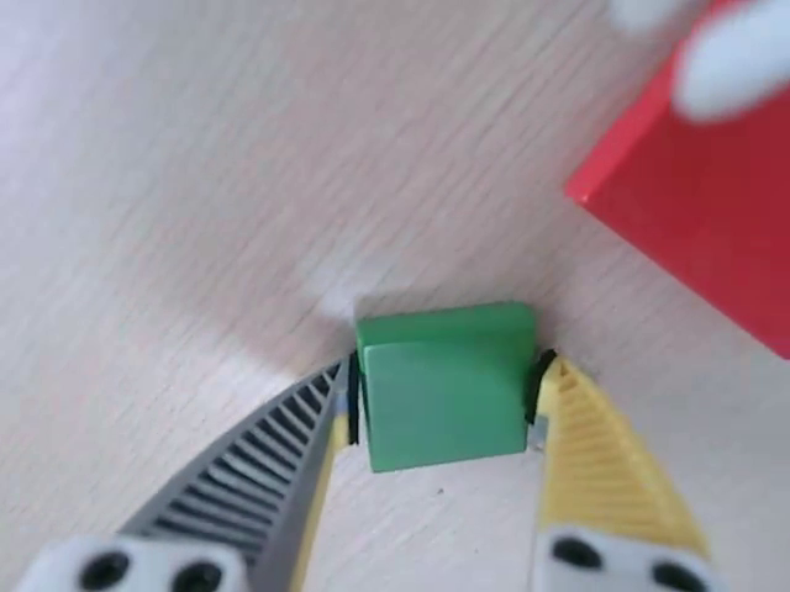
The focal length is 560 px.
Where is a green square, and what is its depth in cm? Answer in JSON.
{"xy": [448, 390], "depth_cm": 13.0}
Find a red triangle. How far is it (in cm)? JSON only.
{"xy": [705, 222], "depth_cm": 11.1}
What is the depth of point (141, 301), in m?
0.124
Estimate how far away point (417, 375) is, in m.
0.127
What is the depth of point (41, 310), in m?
0.122
